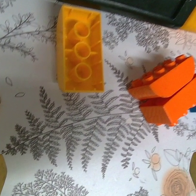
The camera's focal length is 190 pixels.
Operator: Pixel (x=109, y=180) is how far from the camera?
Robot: I'd estimate 16.3cm.
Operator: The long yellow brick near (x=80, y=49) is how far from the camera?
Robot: I'd estimate 14.1cm.
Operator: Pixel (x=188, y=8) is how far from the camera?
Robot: I'd estimate 16.2cm.
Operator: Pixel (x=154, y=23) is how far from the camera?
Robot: I'd estimate 16.9cm.
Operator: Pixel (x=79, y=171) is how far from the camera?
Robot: I'd estimate 15.2cm.
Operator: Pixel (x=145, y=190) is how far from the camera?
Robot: I'd estimate 17.9cm.
